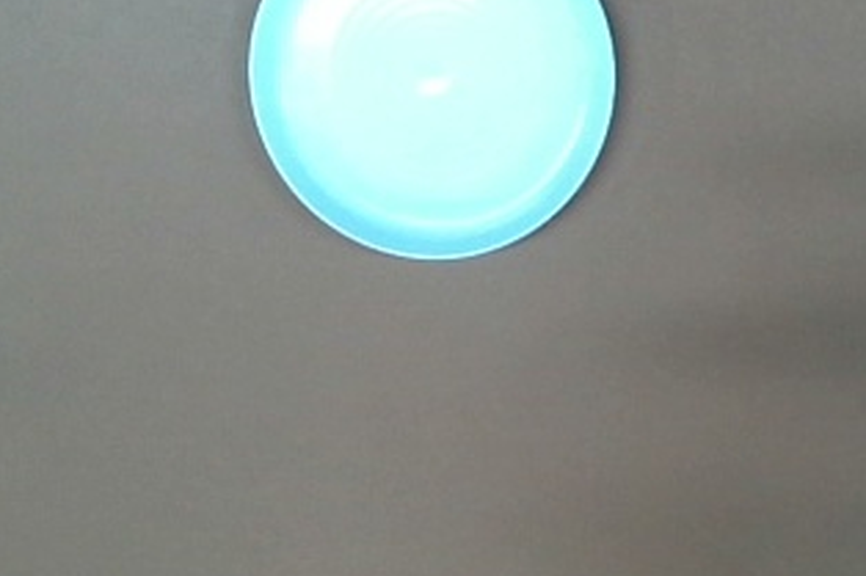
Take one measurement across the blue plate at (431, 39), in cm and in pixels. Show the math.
Physical span ≈ 18.6 cm
Edges: (249, 73), (613, 73)
Apparent span = 613 − 249 = 364 px
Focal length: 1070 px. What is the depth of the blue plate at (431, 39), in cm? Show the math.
Depth = focal length × physical span / apparent span = 1070 × 18.6 / 364 = 54.7 cm
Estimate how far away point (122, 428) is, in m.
0.604
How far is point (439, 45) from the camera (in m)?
0.551
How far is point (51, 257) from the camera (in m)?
0.584
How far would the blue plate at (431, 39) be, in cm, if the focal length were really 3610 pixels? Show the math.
Depth = focal length × physical span / apparent span = 3610 × 18.6 / 364 = 184.5 cm
